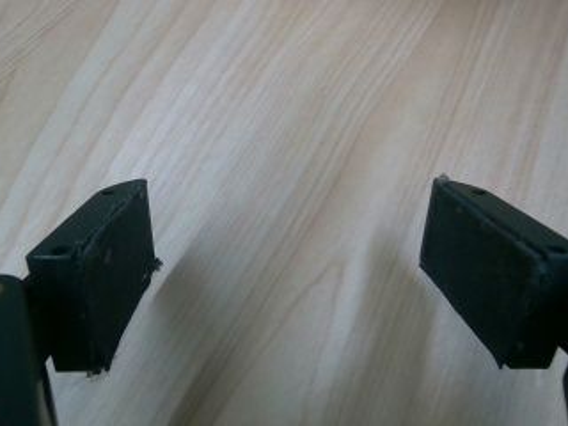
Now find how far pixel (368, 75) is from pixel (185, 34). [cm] 8.0 cm
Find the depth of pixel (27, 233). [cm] 12.5 cm
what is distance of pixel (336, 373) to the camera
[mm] 114 mm
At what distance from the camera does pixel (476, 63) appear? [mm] 161 mm
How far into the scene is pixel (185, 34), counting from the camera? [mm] 163 mm
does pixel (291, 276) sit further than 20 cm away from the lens No
